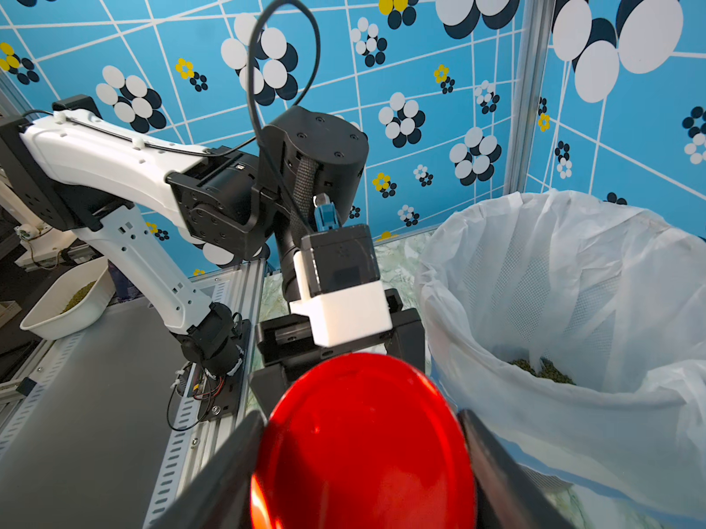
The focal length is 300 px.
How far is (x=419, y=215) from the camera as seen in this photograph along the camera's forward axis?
812 mm

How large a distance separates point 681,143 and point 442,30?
1.390ft

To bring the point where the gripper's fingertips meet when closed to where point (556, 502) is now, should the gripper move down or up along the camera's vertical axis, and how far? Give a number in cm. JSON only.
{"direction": "down", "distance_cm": 21.9}

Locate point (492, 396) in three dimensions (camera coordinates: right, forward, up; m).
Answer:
(0.110, 0.236, -0.097)

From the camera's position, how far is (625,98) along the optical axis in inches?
18.66

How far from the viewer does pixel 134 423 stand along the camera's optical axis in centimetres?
54.5

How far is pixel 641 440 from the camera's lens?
0.19 meters

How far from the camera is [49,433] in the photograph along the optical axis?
565 mm

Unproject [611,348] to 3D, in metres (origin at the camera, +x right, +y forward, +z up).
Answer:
(0.288, 0.333, -0.087)

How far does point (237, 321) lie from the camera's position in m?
0.64

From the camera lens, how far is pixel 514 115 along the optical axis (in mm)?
681

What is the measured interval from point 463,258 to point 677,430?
21.4 cm

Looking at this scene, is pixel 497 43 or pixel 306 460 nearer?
pixel 306 460

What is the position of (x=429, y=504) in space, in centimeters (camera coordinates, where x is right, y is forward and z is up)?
(1.9, 7.4, -5.5)

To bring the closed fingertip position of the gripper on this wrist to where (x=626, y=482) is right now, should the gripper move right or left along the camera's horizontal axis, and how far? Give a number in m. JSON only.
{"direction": "right", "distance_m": 0.170}

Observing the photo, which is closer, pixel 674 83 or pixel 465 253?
pixel 465 253

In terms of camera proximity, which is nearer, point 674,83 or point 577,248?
point 577,248

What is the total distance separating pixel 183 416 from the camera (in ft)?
1.75

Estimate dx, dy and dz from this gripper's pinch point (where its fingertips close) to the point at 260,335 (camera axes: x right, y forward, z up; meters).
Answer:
(-0.060, 0.096, 0.006)

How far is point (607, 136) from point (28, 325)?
1310mm

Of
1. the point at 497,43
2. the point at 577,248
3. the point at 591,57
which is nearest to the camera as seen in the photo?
the point at 577,248

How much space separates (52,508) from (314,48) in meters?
0.85

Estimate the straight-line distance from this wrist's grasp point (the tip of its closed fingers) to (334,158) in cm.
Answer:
14.9

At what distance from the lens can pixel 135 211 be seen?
1.318ft

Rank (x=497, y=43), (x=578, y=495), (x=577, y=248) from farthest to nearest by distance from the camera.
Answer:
(x=497, y=43), (x=578, y=495), (x=577, y=248)

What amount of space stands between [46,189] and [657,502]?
555 millimetres

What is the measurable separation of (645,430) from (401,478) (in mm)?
208
